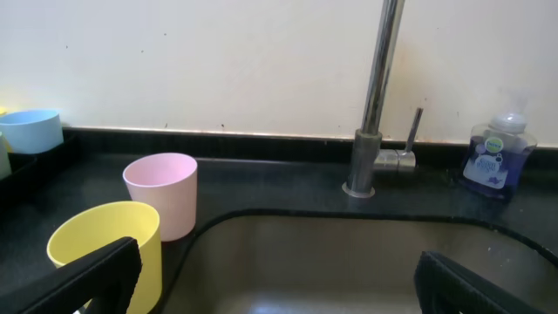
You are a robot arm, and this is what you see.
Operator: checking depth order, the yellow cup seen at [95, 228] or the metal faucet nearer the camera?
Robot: the yellow cup
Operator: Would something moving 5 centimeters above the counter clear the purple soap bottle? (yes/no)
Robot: no
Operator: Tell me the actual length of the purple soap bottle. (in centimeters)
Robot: 12.4 centimeters
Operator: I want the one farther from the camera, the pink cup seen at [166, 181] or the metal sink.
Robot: the metal sink
